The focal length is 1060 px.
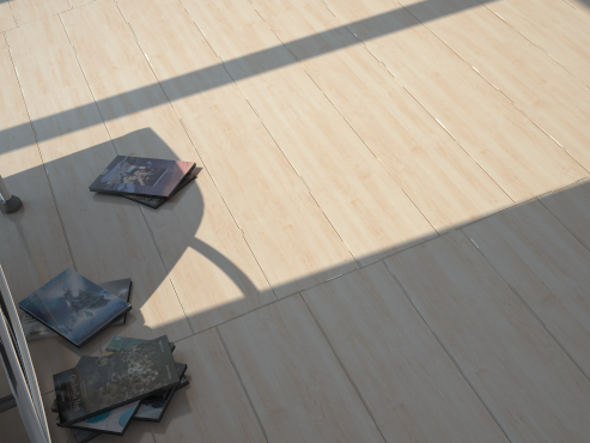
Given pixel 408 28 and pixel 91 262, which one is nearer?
pixel 91 262

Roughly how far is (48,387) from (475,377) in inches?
44.8

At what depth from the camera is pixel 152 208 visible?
11.2 ft

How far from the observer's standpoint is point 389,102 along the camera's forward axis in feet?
12.0

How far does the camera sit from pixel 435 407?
8.27ft

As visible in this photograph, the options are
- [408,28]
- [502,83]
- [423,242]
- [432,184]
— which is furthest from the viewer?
[408,28]

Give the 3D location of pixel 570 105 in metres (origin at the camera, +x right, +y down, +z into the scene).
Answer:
(0.89, -0.37, 3.40)

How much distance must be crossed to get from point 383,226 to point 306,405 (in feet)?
2.30

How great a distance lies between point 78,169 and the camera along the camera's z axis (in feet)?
12.2

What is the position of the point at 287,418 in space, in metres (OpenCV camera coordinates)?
(-0.02, 0.48, 2.59)

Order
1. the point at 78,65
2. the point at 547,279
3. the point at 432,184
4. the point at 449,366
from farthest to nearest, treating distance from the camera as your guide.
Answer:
the point at 78,65 → the point at 432,184 → the point at 547,279 → the point at 449,366

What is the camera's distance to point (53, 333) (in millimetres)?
3016

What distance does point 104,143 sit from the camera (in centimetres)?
382

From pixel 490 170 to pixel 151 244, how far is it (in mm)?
1061

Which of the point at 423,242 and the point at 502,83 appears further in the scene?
the point at 502,83

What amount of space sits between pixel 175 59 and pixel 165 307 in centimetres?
149

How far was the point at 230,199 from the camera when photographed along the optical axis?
3.38 metres

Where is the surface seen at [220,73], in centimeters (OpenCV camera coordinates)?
(-28, -56, 405)

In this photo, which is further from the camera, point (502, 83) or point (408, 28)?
point (408, 28)

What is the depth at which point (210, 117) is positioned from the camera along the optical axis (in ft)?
12.5

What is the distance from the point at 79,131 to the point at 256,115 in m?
0.67

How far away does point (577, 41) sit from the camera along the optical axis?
3.71m

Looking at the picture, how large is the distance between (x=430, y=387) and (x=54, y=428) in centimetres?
96
